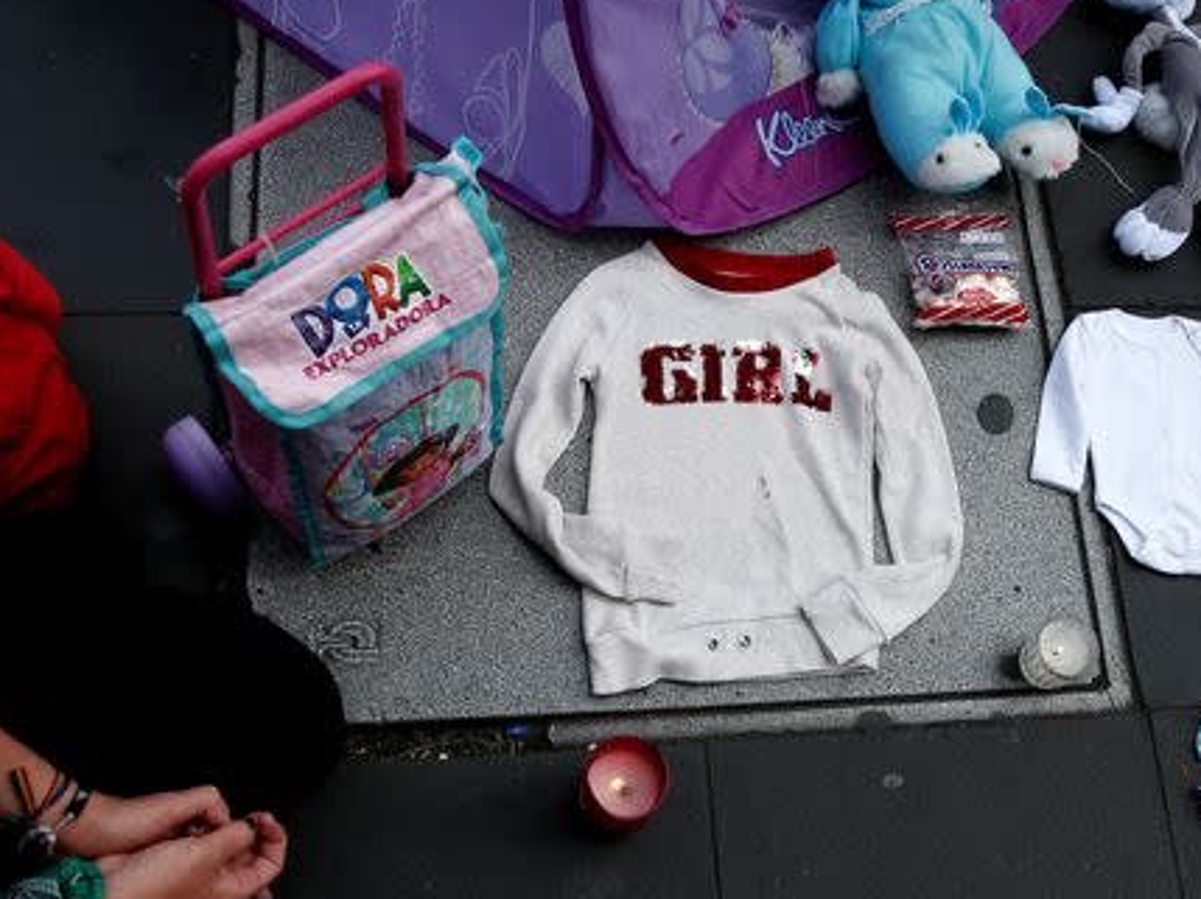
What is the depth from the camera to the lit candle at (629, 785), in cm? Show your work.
Edges: (623, 735), (623, 834)
Real span across the view ~ 14.0 cm
Apparent span = 834 - 735 = 99 px
Focal length ~ 1400 px
Depth = focal length * real span / apparent span = 1400 * 14.0 / 99 = 198.0 cm
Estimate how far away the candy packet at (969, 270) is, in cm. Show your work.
Edges: (904, 270), (1022, 270)
Real span across the view ~ 21.4 cm
Apparent span = 1022 - 904 = 118 px
Depth = focal length * real span / apparent span = 1400 * 21.4 / 118 = 253.9 cm
